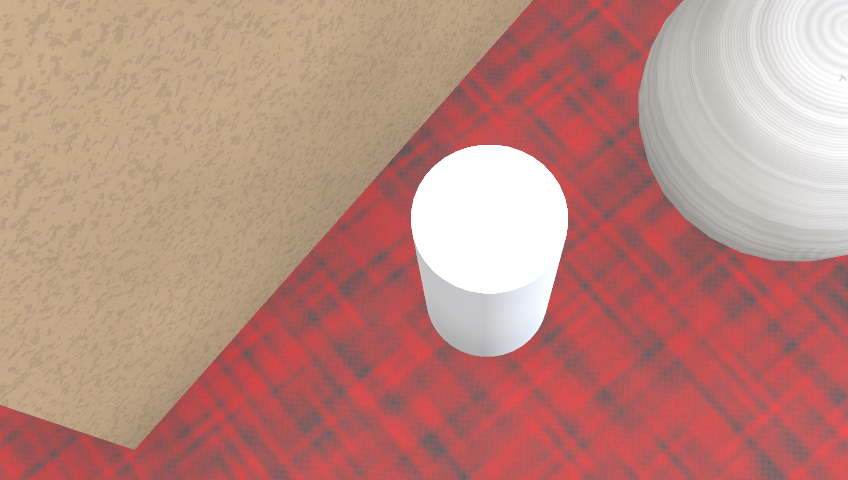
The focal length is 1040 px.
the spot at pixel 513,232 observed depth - 20.4 cm
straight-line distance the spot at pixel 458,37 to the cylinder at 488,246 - 7.7 cm
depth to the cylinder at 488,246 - 20.3 cm
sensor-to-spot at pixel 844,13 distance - 20.6 cm
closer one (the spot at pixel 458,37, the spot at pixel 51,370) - The spot at pixel 51,370
